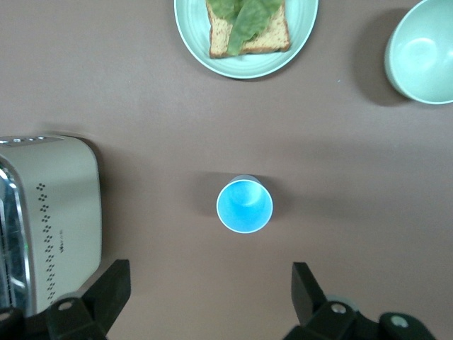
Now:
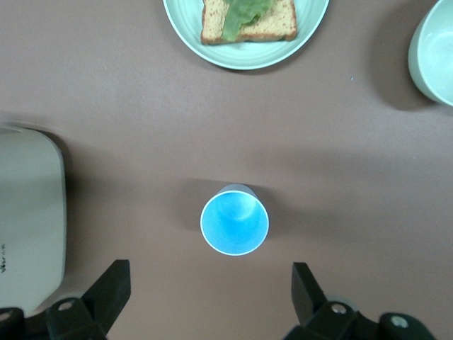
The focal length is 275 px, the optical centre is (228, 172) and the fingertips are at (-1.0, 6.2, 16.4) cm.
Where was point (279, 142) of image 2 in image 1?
[279, 137]
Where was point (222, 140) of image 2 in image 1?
[231, 138]
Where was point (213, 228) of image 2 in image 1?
[227, 212]
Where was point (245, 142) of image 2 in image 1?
[250, 139]
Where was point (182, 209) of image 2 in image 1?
[199, 198]
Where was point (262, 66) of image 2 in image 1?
[262, 74]
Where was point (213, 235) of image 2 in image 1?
[227, 218]
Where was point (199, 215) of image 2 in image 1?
[214, 203]
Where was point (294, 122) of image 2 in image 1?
[291, 120]
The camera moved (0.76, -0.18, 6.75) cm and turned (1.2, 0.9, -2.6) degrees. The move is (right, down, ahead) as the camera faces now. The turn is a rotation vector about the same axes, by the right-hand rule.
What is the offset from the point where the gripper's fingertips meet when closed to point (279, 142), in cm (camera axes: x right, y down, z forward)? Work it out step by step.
Match in image 1: (279, 137)
Lens distortion: small
With the camera's turn undone = (279, 137) rotated by (-1.2, -0.9, 2.6) degrees = (276, 145)
Shift in x = 276 - 279 = -3 px, too small to triangulate
Depth ≈ 37.2 cm
Right of the camera = (x - centre x) × depth / focal length = (279 - 228) × 37.2 / 275 = 6.9 cm
Down from the camera = (y - centre y) × depth / focal length = (142 - 172) × 37.2 / 275 = -4.1 cm
Offset = (right, down, depth) - fingertips = (6.9, -4.1, 37.2) - (-1.0, 6.2, 16.4) = (7.9, -10.3, 20.8) cm
Between the fingers? no
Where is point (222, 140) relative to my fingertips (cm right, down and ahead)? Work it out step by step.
Match in image 1: (231, 138)
Lens distortion: small
With the camera's turn undone = (231, 138) rotated by (-1.2, -0.9, 2.6) degrees = (228, 144)
Shift in x = 228 - 222 = 6 px, too small to triangulate
Depth ≈ 37.6 cm
Right of the camera = (x - centre x) × depth / focal length = (222 - 228) × 37.6 / 275 = -0.8 cm
Down from the camera = (y - centre y) × depth / focal length = (140 - 172) × 37.6 / 275 = -4.4 cm
Offset = (right, down, depth) - fingertips = (-0.8, -4.4, 37.6) - (-1.0, 6.2, 16.4) = (0.2, -10.6, 21.2) cm
Between the fingers? no
